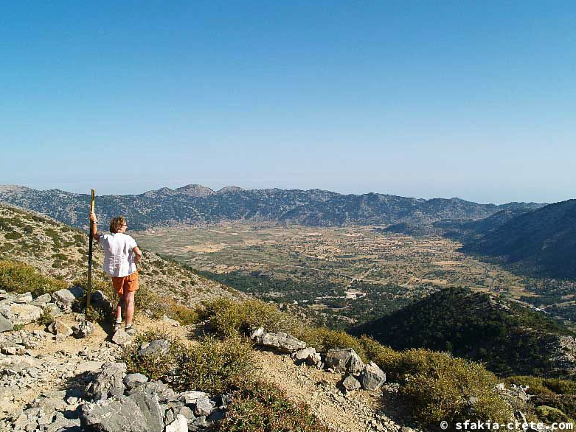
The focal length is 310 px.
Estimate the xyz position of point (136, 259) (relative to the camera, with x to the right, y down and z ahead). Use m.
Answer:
(-3.91, 1.12, 8.07)

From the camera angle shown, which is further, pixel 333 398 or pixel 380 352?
pixel 380 352

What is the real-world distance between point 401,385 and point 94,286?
33.6 ft

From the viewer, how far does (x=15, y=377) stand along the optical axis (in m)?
6.22

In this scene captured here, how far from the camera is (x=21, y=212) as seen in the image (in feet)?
137

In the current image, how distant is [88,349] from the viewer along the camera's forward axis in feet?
25.6

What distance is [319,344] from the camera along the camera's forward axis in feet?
34.7

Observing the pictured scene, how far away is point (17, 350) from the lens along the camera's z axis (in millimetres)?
7256

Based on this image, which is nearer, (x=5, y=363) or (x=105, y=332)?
(x=5, y=363)

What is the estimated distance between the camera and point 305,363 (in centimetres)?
908

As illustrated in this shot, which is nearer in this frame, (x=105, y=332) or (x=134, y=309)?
(x=105, y=332)

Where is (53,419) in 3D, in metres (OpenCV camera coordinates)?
(-3.76, 3.27, 5.00)

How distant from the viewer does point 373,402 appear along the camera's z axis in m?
7.66

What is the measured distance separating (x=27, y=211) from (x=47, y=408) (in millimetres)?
55464

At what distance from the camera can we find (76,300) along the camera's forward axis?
9395 millimetres

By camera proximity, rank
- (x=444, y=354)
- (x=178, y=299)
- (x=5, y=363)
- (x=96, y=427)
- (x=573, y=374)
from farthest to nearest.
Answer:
1. (x=178, y=299)
2. (x=573, y=374)
3. (x=444, y=354)
4. (x=5, y=363)
5. (x=96, y=427)

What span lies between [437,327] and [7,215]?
5415cm

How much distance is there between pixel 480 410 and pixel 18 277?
14015 millimetres

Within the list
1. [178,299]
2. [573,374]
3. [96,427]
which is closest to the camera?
[96,427]

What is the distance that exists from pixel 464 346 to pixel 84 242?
46.4 meters

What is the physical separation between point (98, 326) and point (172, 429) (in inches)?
206

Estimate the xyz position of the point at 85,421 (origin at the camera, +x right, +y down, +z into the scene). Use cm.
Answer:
(-283, 288, 438)

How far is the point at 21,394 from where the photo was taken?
577 centimetres
